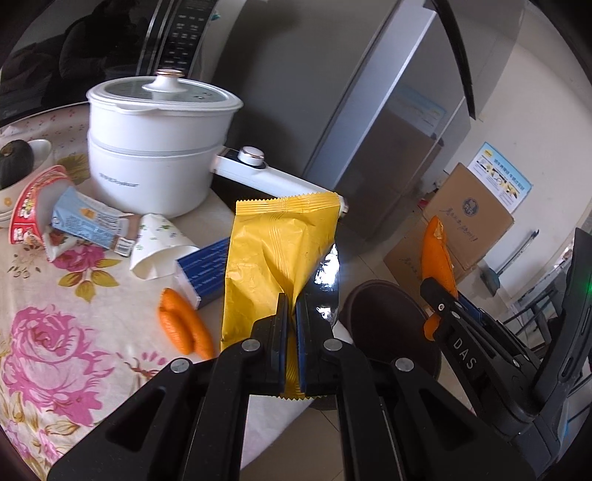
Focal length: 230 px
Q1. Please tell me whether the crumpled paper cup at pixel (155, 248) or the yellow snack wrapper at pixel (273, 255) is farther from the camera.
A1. It's the crumpled paper cup.

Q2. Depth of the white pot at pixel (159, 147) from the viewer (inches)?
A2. It's about 8.2 inches away.

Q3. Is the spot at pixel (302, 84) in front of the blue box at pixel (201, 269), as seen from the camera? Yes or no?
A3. No.

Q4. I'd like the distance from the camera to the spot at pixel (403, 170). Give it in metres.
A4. Depth: 0.532 metres.

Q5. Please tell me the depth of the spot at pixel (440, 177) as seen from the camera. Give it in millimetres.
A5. The spot at pixel (440, 177) sits about 920 millimetres away.

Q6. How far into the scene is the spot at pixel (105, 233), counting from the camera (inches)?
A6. It's 7.9 inches away.

